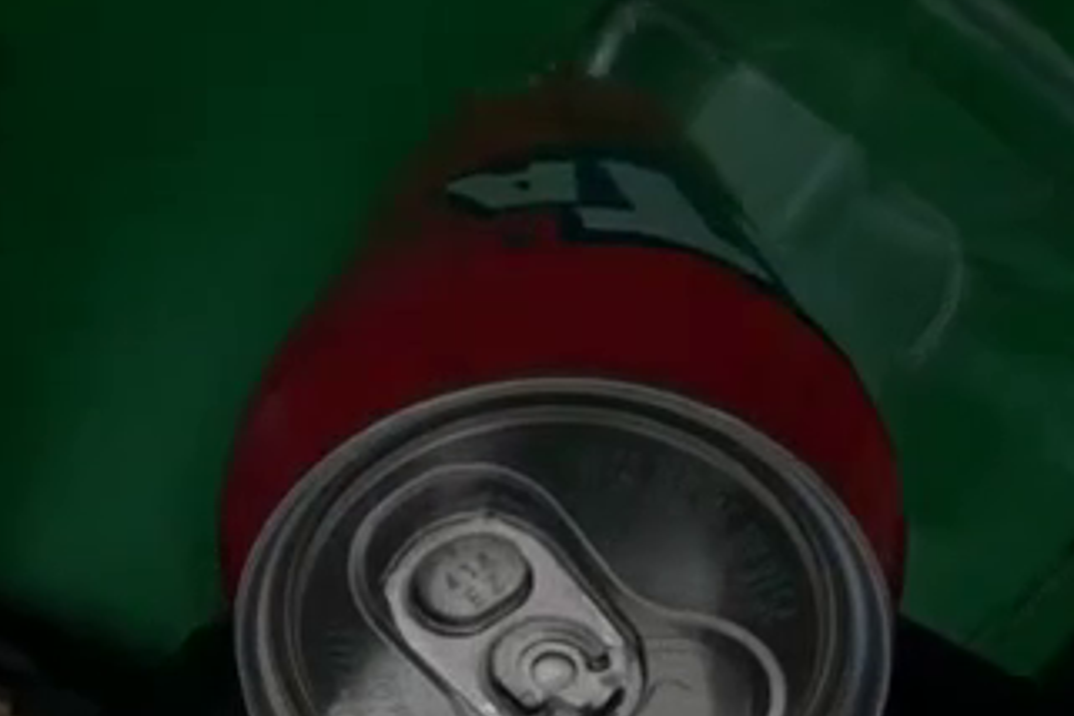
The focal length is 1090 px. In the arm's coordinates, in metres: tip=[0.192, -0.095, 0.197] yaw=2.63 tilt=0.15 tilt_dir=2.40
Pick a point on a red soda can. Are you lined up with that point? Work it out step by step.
Red soda can: at (567, 523)
Spot straight below the gripper: (529, 673)
Error right in the image ~ -0.002 m
Error up in the image ~ 0.023 m
Image right, in the arm's axes = (cos(yaw), sin(yaw)) = (cos(2.63), sin(2.63)) = (-0.872, 0.490)
Image up, in the arm's axes = (-sin(yaw), cos(yaw)) = (-0.490, -0.872)
Move = error right * image right + error up * image up = -0.002 * (-0.872, 0.490) + 0.023 * (-0.490, -0.872) = (-0.010, -0.021) m
Goal = tip + move = (0.192, -0.095) + (-0.010, -0.021) = (0.182, -0.116) m
Length of the move = sqrt((-0.010)**2 + (-0.021)**2) = 0.023 m
Lined up (within 0.02 m)? 0.023 >= 0.02, so no
